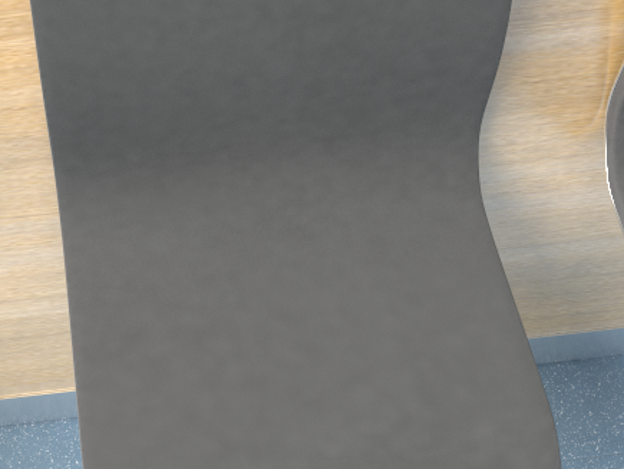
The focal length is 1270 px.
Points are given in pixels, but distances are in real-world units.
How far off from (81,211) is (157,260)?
105 mm

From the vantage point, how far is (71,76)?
1292 millimetres

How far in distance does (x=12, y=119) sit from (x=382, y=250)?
0.45 m

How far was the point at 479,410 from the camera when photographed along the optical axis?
136 centimetres

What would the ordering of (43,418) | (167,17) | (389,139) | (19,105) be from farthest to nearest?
(43,418) → (389,139) → (19,105) → (167,17)

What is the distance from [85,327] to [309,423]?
27 centimetres

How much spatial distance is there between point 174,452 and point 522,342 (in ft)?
1.30

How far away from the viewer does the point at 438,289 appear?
1.45 metres

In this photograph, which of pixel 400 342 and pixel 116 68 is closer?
pixel 116 68

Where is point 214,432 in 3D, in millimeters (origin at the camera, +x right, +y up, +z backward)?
(-102, -206, -1324)

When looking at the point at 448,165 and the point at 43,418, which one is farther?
the point at 43,418

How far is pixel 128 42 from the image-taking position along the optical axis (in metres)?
1.28

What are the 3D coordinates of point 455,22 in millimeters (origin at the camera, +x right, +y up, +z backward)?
(147, 220, -1346)

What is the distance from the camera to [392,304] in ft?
4.70

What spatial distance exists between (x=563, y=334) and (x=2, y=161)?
827 mm

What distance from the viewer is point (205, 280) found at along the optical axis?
1433mm

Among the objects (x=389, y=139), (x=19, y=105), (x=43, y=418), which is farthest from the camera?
(x=43, y=418)

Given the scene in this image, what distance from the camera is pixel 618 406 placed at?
1.83 meters

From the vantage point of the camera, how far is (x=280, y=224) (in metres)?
1.48

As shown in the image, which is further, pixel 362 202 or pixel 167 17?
pixel 362 202

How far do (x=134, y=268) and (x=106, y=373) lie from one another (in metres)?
0.14

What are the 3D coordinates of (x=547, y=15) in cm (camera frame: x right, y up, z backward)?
(26, 24, -145)

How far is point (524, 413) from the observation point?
1.37 m
